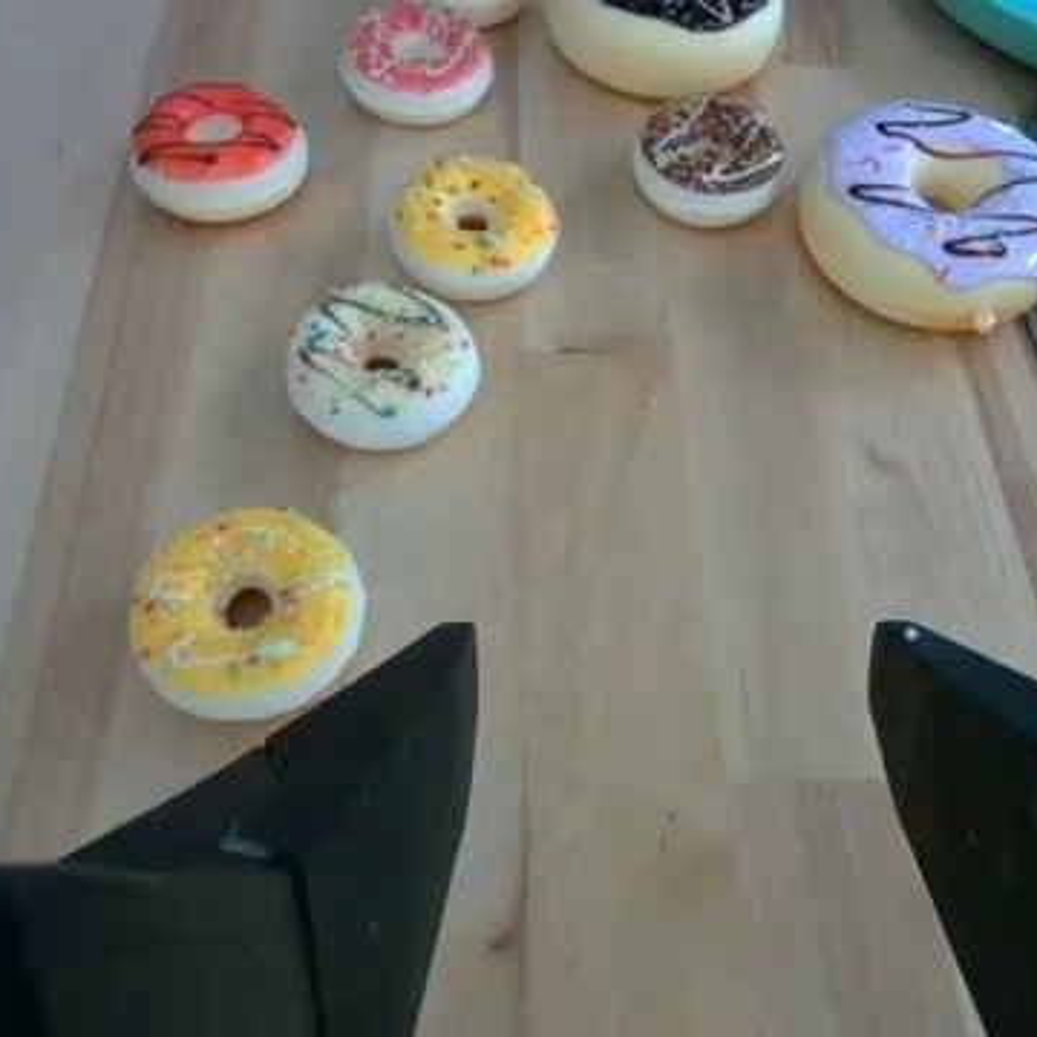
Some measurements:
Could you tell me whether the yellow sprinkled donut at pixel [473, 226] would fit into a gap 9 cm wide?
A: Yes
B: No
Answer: A
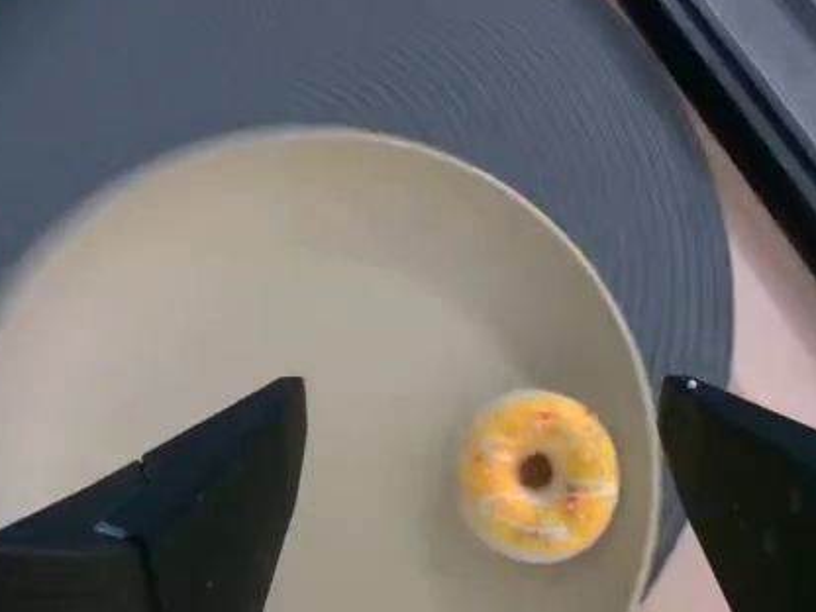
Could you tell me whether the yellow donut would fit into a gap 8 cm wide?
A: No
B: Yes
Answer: B
